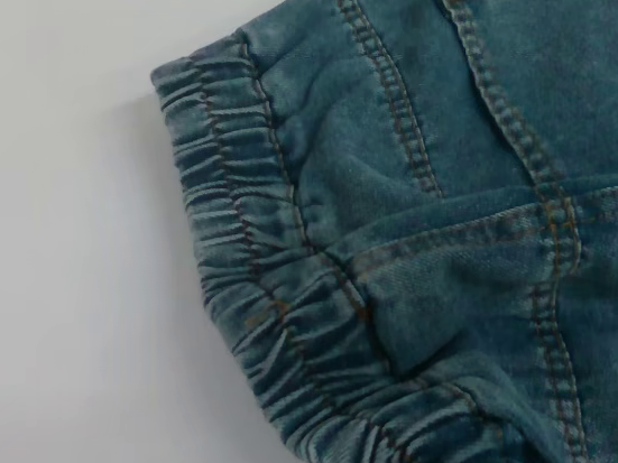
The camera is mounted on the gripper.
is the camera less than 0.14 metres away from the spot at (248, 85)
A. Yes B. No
B. No
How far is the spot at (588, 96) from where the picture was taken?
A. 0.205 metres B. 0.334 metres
B. 0.334 metres
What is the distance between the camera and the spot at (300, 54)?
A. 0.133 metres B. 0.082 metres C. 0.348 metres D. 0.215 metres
C. 0.348 metres
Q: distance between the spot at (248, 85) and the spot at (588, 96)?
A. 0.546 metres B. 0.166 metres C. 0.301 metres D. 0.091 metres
B. 0.166 metres
